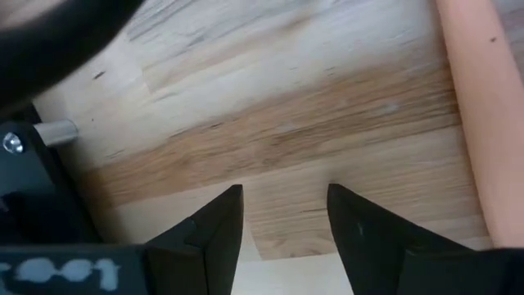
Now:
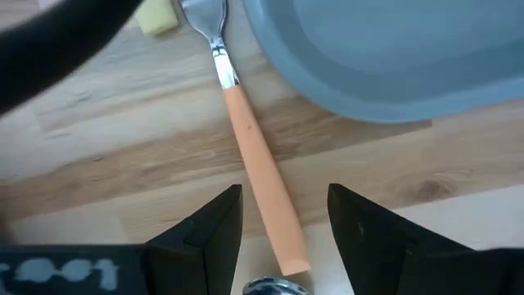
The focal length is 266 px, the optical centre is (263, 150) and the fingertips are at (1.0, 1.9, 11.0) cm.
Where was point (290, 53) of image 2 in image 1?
out of view
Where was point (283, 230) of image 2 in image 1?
out of view
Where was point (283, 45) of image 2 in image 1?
out of view
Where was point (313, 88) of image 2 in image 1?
out of view
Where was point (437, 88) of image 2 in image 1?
out of view
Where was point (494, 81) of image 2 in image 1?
out of view
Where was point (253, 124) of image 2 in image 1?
[500, 36]
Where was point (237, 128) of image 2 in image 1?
[464, 46]
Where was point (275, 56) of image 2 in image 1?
out of view
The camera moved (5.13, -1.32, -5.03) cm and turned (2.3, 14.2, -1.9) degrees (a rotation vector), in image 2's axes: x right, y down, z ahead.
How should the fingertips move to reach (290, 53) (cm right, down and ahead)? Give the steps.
In image 1: out of view, so can't triangulate
Depth by eye ≈ 11.6 cm
Right of the camera = (x - centre x) · depth / focal length = (290 - 263) · 11.6 / 266 = 1.2 cm
Down from the camera = (y - centre y) · depth / focal length = (53 - 150) · 11.6 / 266 = -4.2 cm
Offset = (right, down, depth) - fingertips = (1.2, -4.2, 11.6) - (1.0, 1.9, 11.0) = (0.2, -6.1, 0.6) cm
Is that point where the fingertips would close? no
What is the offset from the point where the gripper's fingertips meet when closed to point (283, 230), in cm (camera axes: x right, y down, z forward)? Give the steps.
In image 1: out of view, so can't triangulate
Depth by eye ≈ 15.1 cm
Right of the camera = (x - centre x) · depth / focal length = (283 - 263) · 15.1 / 266 = 1.1 cm
Down from the camera = (y - centre y) · depth / focal length = (230 - 150) · 15.1 / 266 = 4.5 cm
Offset = (right, down, depth) - fingertips = (1.1, 4.5, 15.1) - (1.0, 1.9, 11.0) = (0.1, 2.6, 4.1) cm
Is that point where the fingertips would close? no
